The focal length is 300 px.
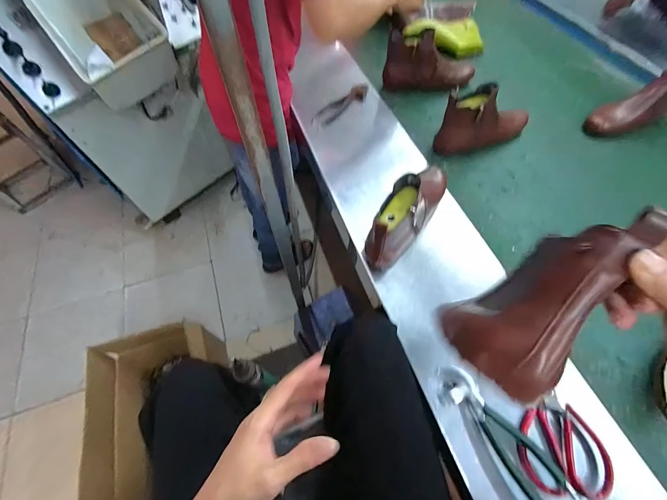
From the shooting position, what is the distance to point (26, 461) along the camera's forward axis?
1.145 meters

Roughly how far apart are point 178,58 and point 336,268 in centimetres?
101.2

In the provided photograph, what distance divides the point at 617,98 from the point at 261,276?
1347 mm

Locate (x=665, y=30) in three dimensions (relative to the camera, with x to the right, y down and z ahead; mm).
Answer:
(1108, -735, 995)

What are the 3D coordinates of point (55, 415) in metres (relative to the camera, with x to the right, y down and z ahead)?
(-1.113, 0.664, 1.192)

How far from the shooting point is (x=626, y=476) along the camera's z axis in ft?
1.249

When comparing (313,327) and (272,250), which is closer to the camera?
(313,327)

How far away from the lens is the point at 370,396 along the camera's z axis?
18.00 inches

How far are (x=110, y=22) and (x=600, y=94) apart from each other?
1.340m

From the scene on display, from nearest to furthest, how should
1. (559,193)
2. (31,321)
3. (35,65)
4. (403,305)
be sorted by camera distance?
1. (403,305)
2. (559,193)
3. (35,65)
4. (31,321)

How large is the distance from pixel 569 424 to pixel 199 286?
1.413 m

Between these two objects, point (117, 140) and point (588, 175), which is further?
point (117, 140)

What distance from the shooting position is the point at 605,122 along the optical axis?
0.729m

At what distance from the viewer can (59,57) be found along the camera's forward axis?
0.856m

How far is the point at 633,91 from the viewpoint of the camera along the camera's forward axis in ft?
2.515

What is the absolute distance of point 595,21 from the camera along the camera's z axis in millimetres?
996

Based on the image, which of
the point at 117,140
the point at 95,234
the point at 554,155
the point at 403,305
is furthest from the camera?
the point at 95,234

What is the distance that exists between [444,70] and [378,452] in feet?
2.950

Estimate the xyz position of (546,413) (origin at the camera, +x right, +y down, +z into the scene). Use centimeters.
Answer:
(30.0, 23.1, 42.1)

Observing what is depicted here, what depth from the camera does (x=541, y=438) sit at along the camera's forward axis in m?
0.409

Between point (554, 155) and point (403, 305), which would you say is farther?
point (554, 155)

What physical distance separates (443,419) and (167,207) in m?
1.513

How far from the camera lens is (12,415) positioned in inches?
46.03
